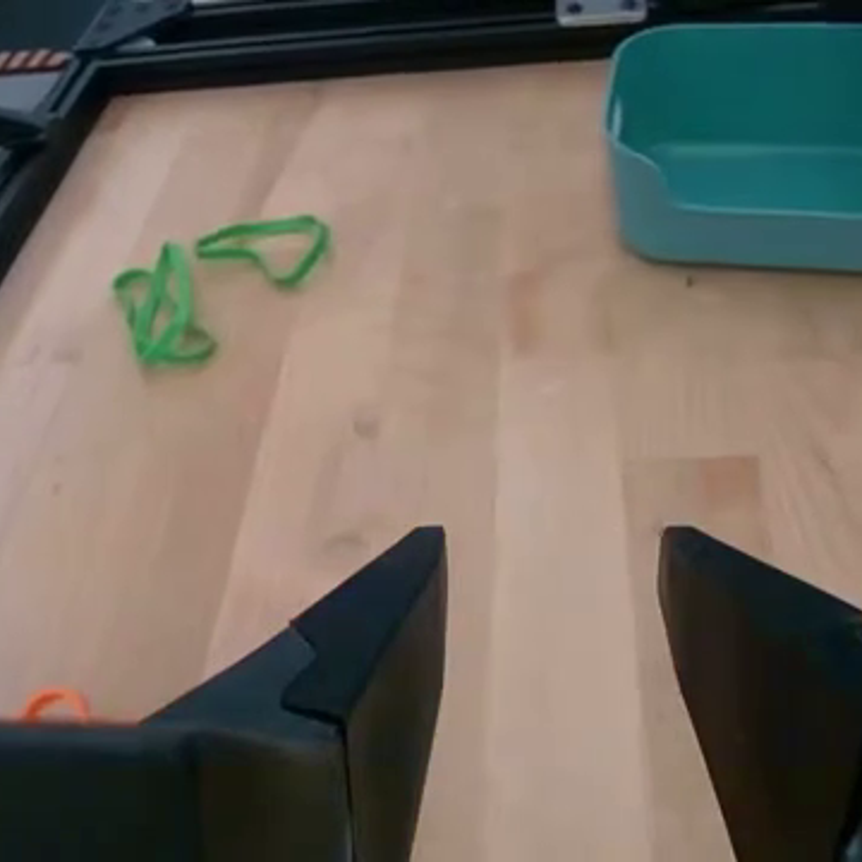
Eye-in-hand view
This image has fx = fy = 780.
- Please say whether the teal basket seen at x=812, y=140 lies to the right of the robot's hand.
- yes
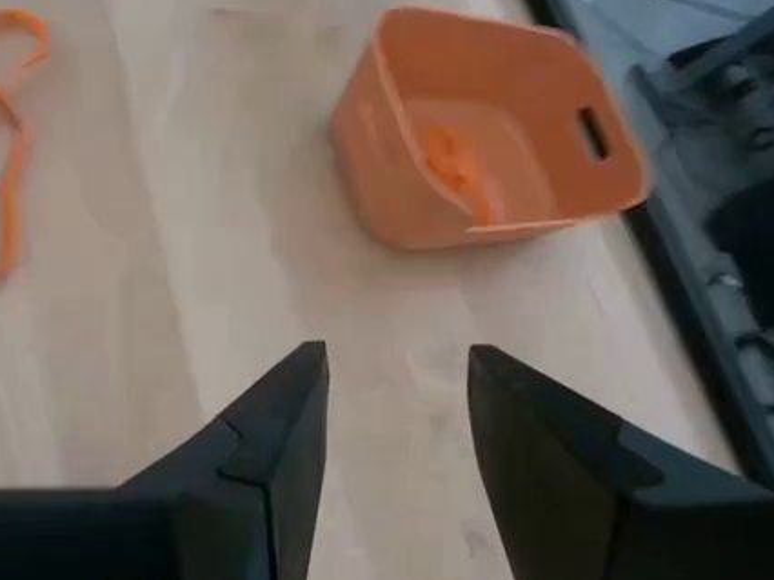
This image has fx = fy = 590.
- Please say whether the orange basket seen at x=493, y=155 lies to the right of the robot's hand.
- yes
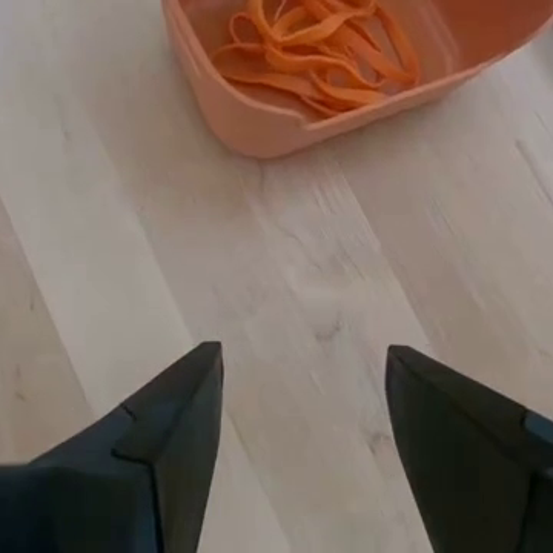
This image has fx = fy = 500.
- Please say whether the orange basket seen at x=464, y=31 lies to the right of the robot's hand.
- yes
